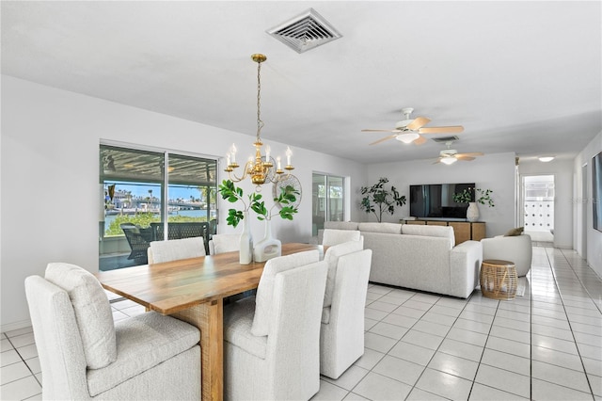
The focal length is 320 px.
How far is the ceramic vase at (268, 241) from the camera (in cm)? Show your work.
Edge pixels: (266, 219), (266, 261)
Actual size ≈ 35.9 cm
Size in the image = 261 - 219 = 42 px
Depth = focal length × actual size / size in the image = 320 × 35.9 / 42 = 273.5 cm
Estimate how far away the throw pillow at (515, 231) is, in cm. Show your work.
Edge pixels: (503, 235), (524, 231)
Actual size ≈ 32.1 cm
Size in the image = √((524 - 503)² + (235 - 231)²) = 21 px
Depth = focal length × actual size / size in the image = 320 × 32.1 / 21 = 489.1 cm
